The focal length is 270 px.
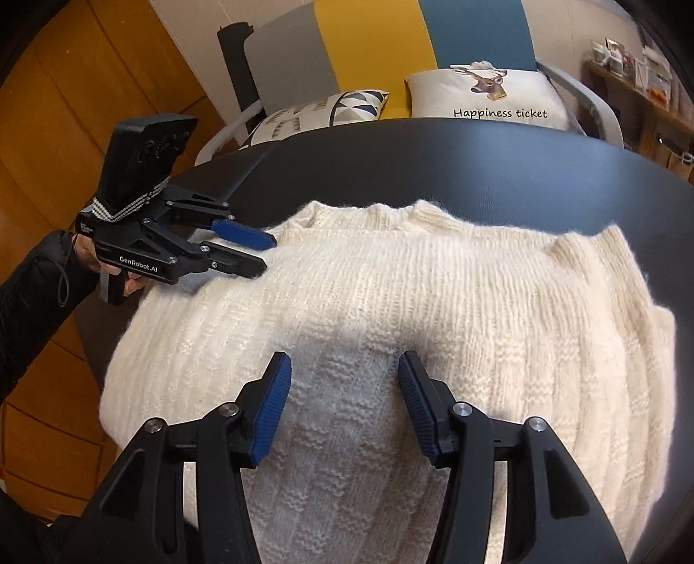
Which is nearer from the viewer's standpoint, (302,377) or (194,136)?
(302,377)

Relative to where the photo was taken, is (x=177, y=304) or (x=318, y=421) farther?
(x=177, y=304)

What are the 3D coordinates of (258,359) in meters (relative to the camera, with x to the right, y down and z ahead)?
(-0.052, 0.042, 0.151)

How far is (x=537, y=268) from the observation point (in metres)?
0.137

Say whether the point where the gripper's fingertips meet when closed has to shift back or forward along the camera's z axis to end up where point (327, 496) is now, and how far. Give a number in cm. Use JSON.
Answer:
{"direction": "back", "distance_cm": 3.1}

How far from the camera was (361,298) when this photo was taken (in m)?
0.156

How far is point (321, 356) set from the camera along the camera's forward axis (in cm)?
14.2

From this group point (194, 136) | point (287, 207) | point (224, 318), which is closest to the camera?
point (224, 318)

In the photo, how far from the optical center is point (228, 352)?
160mm

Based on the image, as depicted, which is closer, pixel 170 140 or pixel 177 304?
pixel 170 140

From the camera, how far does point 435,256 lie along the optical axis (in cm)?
16.4

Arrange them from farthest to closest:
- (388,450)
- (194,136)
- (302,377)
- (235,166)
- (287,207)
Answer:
(194,136), (235,166), (287,207), (302,377), (388,450)

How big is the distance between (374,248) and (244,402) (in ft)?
0.440

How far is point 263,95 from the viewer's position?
95.4 centimetres

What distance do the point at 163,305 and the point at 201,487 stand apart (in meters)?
0.226

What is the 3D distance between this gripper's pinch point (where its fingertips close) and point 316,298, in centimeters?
5.1

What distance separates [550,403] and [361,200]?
0.810 ft

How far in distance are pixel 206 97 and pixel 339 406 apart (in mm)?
1816

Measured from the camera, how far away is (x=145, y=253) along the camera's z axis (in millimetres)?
135

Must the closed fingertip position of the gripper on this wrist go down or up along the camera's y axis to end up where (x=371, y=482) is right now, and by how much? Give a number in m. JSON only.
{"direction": "down", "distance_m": 0.050}

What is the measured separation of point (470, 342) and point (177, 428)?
0.433ft

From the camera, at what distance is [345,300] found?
158 mm

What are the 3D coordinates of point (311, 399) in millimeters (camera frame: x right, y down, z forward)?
(-17, 56, 129)

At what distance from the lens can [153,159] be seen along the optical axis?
0.140m

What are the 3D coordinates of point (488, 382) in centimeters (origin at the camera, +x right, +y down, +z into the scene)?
(6.7, 4.3, 10.6)

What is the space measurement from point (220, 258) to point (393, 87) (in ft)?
3.318

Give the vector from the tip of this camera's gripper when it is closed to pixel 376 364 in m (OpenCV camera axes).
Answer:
(0.015, 0.002, 0.002)
